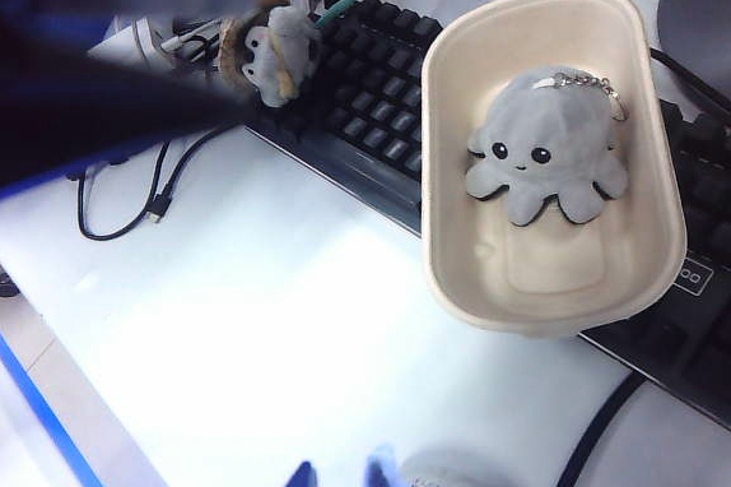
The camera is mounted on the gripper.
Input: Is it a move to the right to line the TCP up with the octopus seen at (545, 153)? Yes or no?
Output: yes
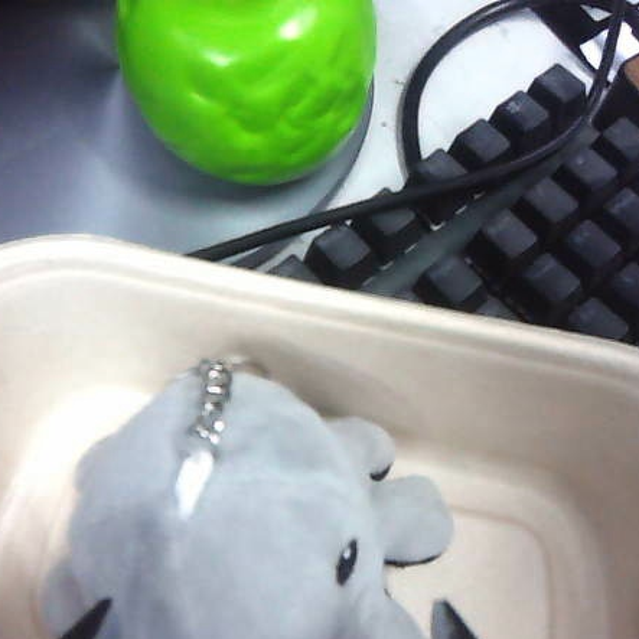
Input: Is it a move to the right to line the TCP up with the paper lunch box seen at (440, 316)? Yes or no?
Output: yes
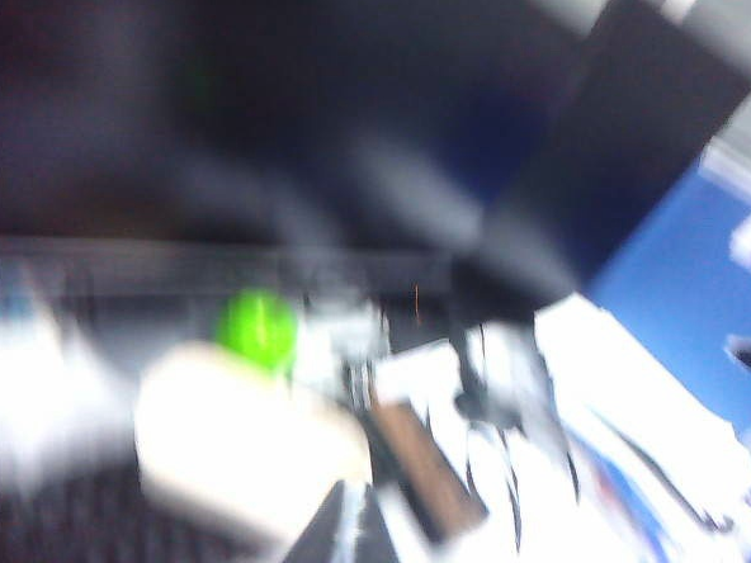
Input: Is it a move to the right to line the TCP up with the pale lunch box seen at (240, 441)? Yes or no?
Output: no
